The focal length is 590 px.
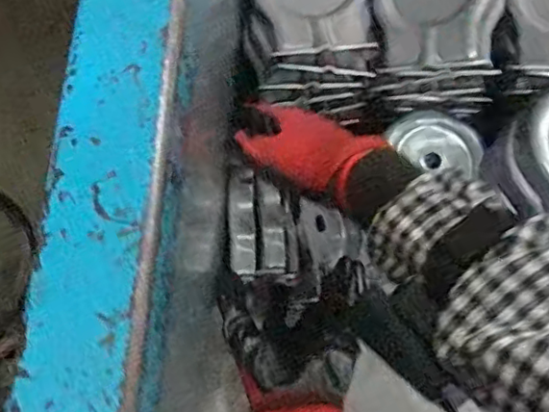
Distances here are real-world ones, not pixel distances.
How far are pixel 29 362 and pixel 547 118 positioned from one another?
0.41 metres

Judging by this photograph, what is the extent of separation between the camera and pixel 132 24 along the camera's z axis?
0.20m

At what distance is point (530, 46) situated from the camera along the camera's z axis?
0.48 meters

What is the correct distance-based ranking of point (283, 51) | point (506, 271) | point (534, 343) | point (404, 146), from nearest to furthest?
point (534, 343) → point (506, 271) → point (283, 51) → point (404, 146)

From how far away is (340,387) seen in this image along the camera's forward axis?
42.7 cm

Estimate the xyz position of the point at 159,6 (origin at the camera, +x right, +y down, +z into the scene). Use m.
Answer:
(-0.042, -0.072, 0.206)

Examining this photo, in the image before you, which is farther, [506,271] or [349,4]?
[349,4]

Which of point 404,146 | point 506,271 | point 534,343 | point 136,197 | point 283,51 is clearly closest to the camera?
point 136,197

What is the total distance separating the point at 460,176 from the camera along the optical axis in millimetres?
325

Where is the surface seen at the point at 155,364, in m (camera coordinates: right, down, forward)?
(-0.040, 0.052, 0.198)

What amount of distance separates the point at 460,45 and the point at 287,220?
201 millimetres

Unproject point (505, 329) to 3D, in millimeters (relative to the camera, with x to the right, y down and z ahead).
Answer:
(98, 52, 262)

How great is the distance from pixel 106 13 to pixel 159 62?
0.03 metres

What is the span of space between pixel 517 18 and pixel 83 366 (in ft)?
1.50

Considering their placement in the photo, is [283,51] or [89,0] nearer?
[89,0]

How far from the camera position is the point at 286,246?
1.654 ft

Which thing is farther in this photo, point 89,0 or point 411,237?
point 411,237

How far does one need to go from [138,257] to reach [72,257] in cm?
2.1

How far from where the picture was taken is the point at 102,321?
0.597 ft

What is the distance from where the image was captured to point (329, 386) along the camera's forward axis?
426 millimetres

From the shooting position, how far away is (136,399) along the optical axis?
0.597ft

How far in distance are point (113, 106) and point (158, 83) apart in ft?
0.06

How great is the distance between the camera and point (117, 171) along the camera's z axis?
192 mm
